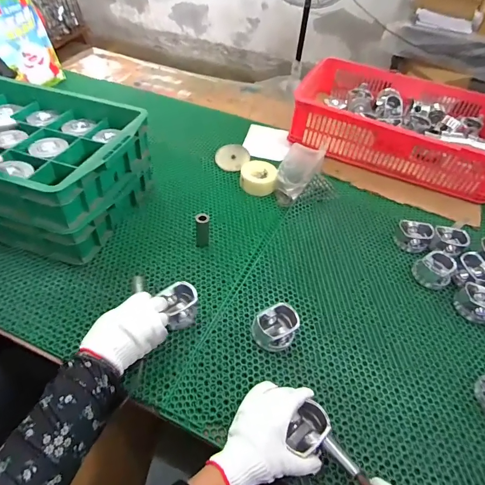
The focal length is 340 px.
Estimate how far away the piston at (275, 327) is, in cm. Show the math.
Endpoints: (278, 302), (278, 351)
Real size ≈ 8.7 cm
Size in the image = 351 - 302 = 49 px
Depth = focal length · real size / size in the image = 340 · 8.7 / 49 = 60.4 cm
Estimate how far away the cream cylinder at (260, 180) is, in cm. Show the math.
Endpoints: (239, 178), (276, 178)
Real size ≈ 9.9 cm
Size in the image = 276 - 239 = 37 px
Depth = focal length · real size / size in the image = 340 · 9.9 / 37 = 91.0 cm
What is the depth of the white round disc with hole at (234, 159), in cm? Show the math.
Endpoints: (214, 158), (250, 158)
Real size ≈ 10.3 cm
Size in the image = 250 - 214 = 36 px
Depth = focal length · real size / size in the image = 340 · 10.3 / 36 = 97.3 cm
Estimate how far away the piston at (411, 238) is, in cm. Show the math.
Endpoints: (394, 236), (434, 236)
Real size ≈ 9.4 cm
Size in the image = 434 - 394 = 40 px
Depth = focal length · real size / size in the image = 340 · 9.4 / 40 = 79.9 cm
